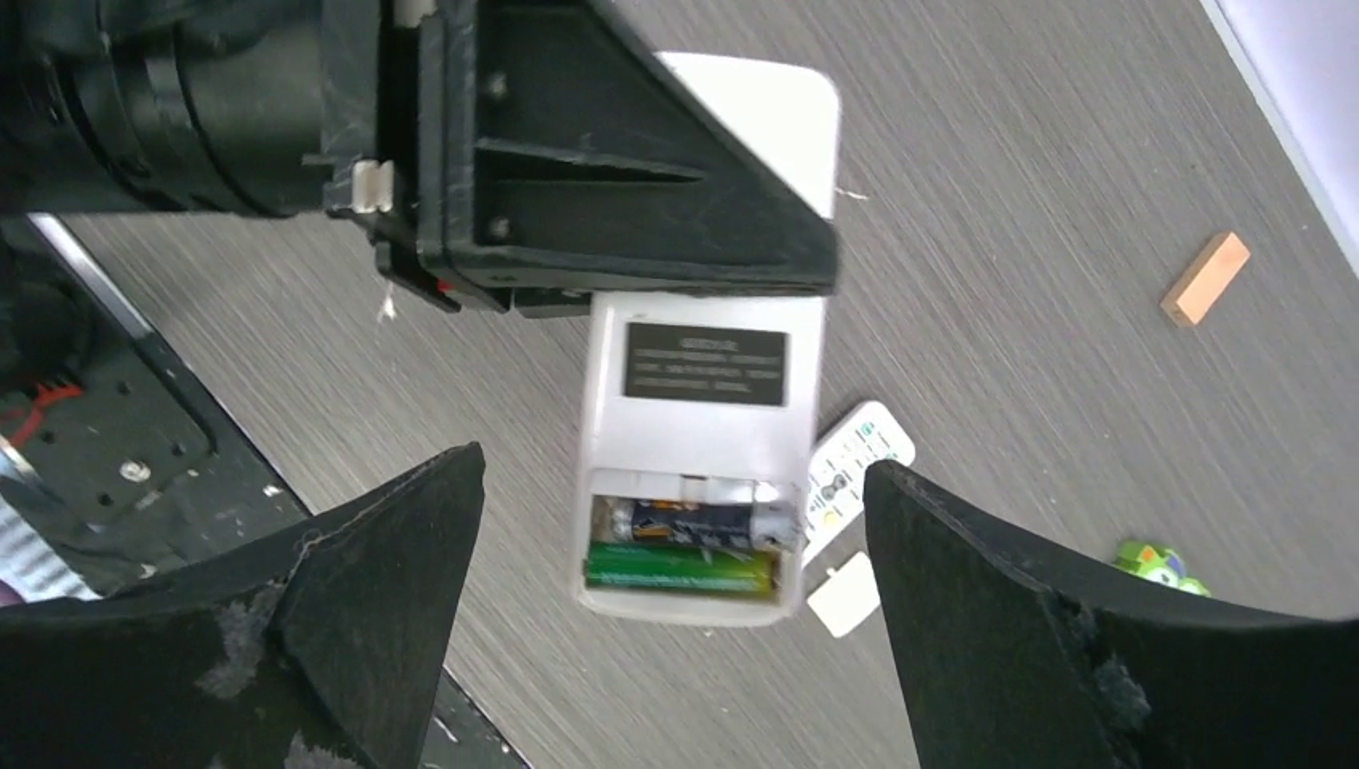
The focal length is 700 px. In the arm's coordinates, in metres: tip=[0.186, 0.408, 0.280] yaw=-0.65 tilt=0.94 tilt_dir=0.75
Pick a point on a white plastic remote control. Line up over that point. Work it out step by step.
White plastic remote control: at (705, 321)
Spot straight below the gripper: (662, 462)
Error right in the picture ≈ 0.009 m
Error up in the picture ≈ 0.032 m
Picture right, in the arm's axes = (cos(yaw), sin(yaw)) = (cos(-0.65), sin(-0.65)) = (0.796, -0.605)
Picture up, in the arm's axes = (-sin(yaw), cos(yaw)) = (0.605, 0.796)
Move = error right × picture right + error up × picture up = 0.009 × (0.796, -0.605) + 0.032 × (0.605, 0.796) = (0.027, 0.020) m
Target = tip + move = (0.186, 0.408) + (0.027, 0.020) = (0.213, 0.428) m
Distance to move = √(0.027² + 0.020²) = 0.034 m
Already lined up (within 0.02 m)? 0.034 ≥ 0.02, so no
